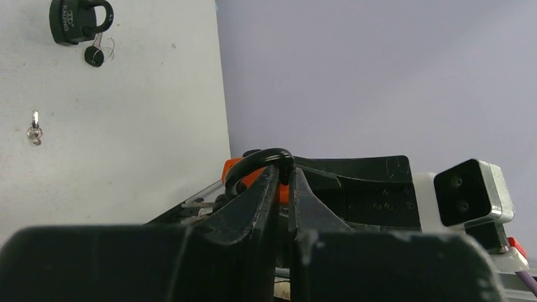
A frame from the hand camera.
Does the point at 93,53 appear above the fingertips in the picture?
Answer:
yes
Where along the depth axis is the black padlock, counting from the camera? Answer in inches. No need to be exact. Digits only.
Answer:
15
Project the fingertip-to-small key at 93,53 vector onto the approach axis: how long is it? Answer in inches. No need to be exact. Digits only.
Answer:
11
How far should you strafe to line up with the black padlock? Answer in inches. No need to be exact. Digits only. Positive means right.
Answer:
-11
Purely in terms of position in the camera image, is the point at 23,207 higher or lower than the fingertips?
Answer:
lower
